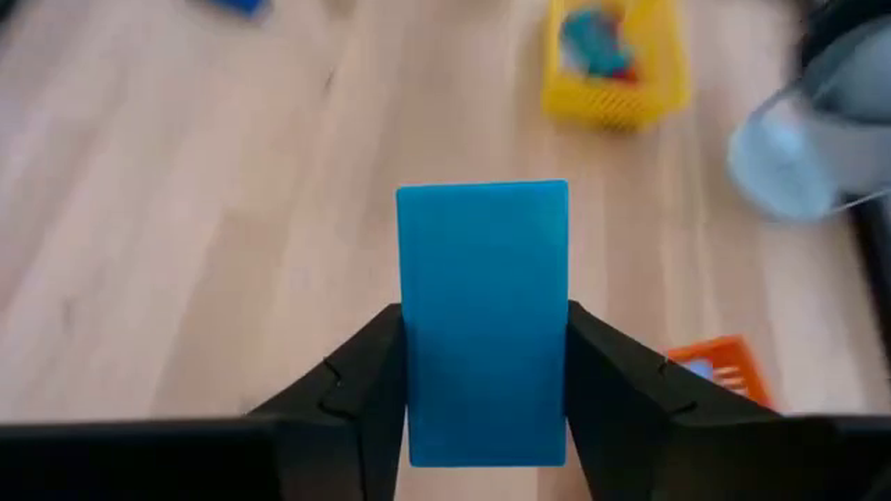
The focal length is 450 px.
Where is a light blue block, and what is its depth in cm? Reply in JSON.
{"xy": [483, 231], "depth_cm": 9.3}
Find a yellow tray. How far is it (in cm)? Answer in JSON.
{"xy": [614, 103], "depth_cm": 35.5}
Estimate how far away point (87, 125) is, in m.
0.307
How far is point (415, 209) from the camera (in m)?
0.092
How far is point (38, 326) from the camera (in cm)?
25.8
